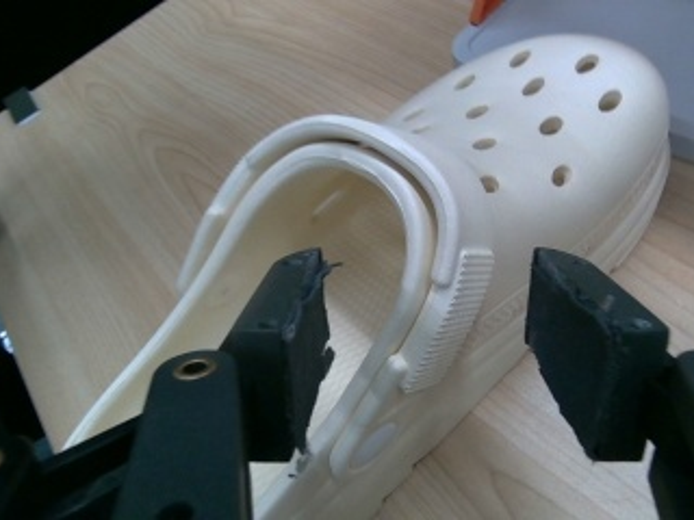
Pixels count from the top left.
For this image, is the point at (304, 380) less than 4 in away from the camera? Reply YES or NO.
YES.

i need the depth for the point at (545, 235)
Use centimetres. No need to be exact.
13

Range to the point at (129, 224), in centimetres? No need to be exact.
29

